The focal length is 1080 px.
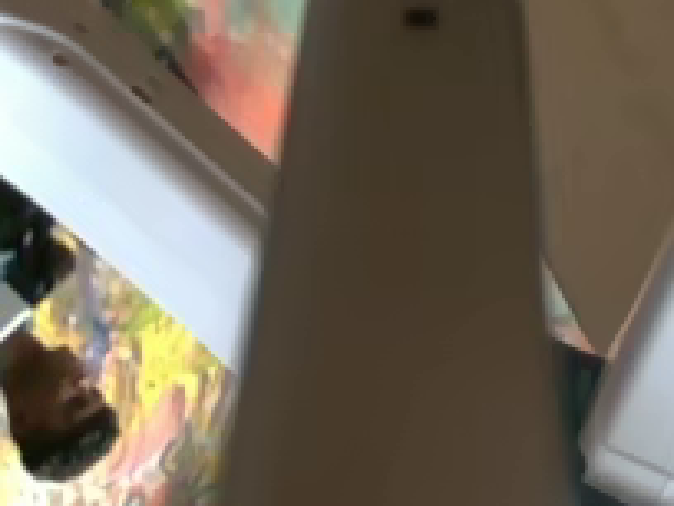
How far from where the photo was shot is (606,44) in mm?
814

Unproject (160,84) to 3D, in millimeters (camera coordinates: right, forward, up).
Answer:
(-57, 366, 54)

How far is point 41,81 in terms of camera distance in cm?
34.1

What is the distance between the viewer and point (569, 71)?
0.835 meters

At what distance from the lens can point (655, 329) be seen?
0.301 m

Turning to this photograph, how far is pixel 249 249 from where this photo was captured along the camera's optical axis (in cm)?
34.5

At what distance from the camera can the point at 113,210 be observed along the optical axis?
35.3 cm

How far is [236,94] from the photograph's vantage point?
259.6cm

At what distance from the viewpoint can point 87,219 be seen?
14.13 inches

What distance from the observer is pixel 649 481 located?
32.2cm
